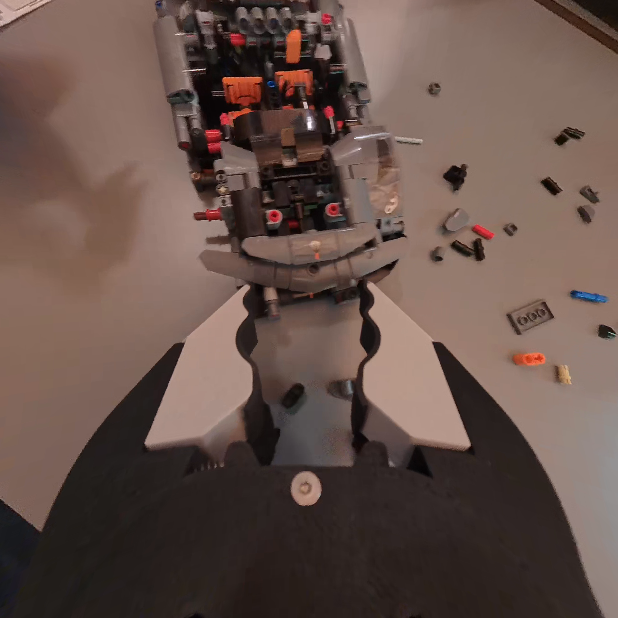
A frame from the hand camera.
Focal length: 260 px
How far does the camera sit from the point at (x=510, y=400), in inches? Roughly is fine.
~7 inches
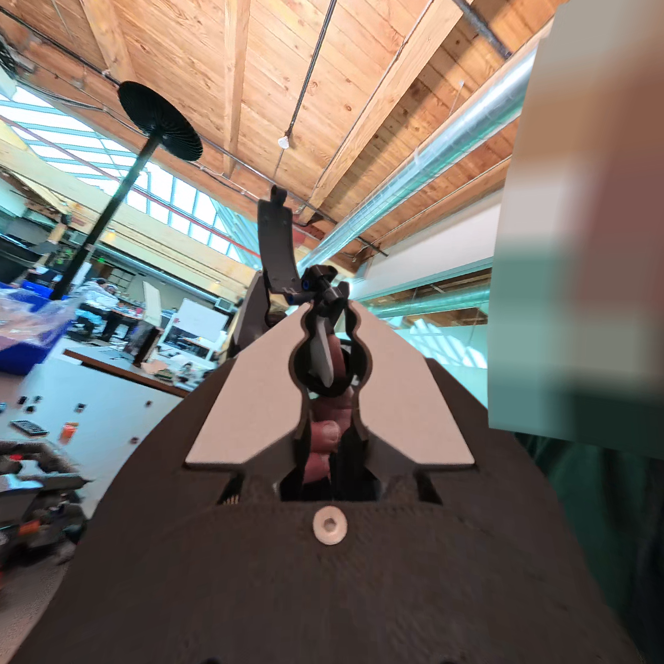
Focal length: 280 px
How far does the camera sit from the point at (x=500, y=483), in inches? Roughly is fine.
~2 inches
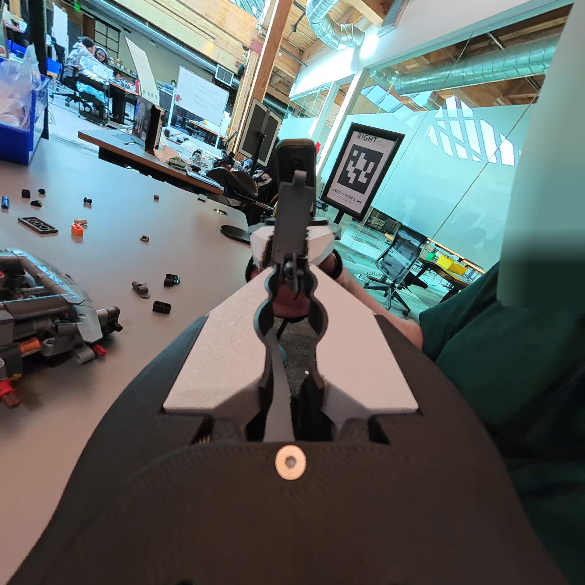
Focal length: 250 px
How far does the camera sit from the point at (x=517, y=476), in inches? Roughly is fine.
~8 inches
